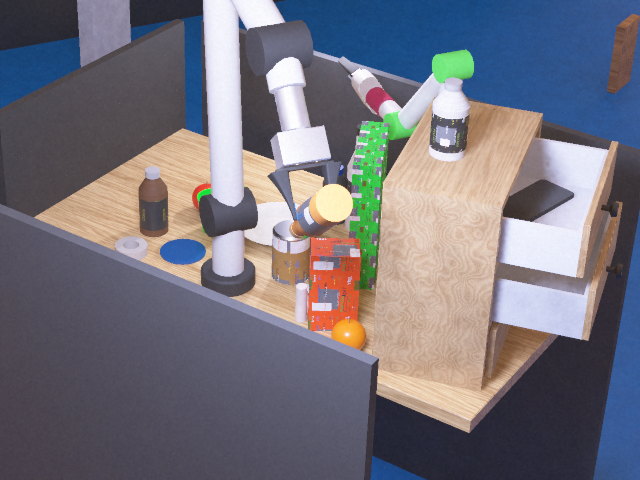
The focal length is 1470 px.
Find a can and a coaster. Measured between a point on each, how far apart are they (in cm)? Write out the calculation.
Can: at (289, 255), depth ≈ 280.8 cm
Coaster: at (183, 251), depth ≈ 293.5 cm
Difference in the image plane ≈ 21.5 cm
Depth difference = 293.5 − 280.8 = 12.7 cm
Total distance = √(difference in the image plane² + depth difference²) = √(21.5² + 12.7²) = 25.0 cm
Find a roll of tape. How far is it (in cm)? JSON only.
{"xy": [132, 247], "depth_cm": 294.3}
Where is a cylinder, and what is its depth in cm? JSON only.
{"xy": [301, 303], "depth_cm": 271.9}
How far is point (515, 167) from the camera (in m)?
2.50
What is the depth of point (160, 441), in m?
2.39
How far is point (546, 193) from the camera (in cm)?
265.0
